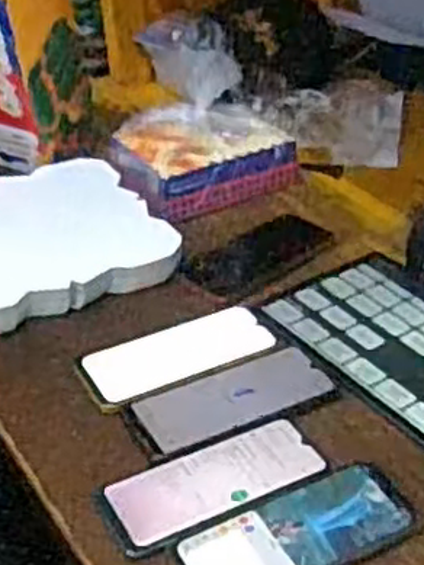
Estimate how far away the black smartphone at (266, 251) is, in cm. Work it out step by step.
Opposite edges: (199, 287), (322, 227)
Physical span across the line of sight ≈ 14.4 cm
Span in pixels = √((322 − 199)² + (287 − 227)²) = 137 px
Focal length ≈ 940 px
Depth = focal length × physical span ÷ span in pixels = 940 × 14.4 ÷ 137 = 98.8 cm
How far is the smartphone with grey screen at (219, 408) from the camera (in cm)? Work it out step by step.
Opposite edges: (141, 435), (323, 371)
Physical span across the line of sight ≈ 16.3 cm
Span in pixels = √((323 − 141)² + (435 − 371)²) = 193 px
Depth = focal length × physical span ÷ span in pixels = 940 × 16.3 ÷ 193 = 79.4 cm
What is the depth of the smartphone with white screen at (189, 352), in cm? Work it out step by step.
Opposite edges: (88, 388), (259, 321)
Physical span across the line of sight ≈ 16.4 cm
Span in pixels = √((259 − 88)² + (388 − 321)²) = 184 px
Depth = focal length × physical span ÷ span in pixels = 940 × 16.4 ÷ 184 = 83.8 cm
